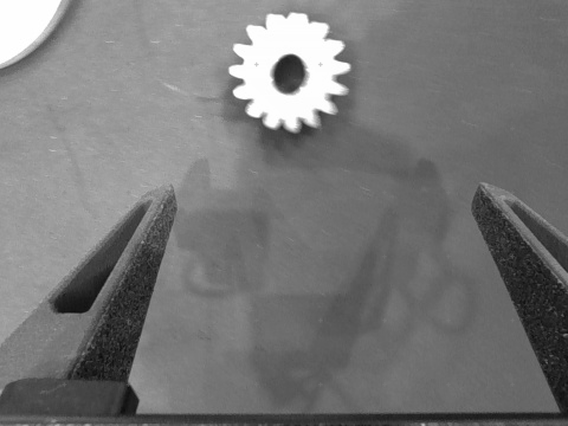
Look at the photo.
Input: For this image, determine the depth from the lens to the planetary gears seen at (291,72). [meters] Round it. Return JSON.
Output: {"estimate_m": 0.15}
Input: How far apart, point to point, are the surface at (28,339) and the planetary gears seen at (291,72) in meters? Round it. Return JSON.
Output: {"estimate_m": 0.12}
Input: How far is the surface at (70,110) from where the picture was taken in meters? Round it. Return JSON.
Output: {"estimate_m": 0.18}
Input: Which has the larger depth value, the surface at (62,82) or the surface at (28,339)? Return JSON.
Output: {"estimate": "surface at (62,82)"}
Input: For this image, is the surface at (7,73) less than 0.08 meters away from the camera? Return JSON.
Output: {"estimate": false}
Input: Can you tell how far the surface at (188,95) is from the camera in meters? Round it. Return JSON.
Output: {"estimate_m": 0.17}
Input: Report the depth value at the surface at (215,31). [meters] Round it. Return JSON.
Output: {"estimate_m": 0.16}
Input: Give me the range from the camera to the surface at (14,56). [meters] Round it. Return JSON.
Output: {"estimate_m": 0.16}
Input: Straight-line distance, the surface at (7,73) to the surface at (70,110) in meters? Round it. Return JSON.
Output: {"estimate_m": 0.03}
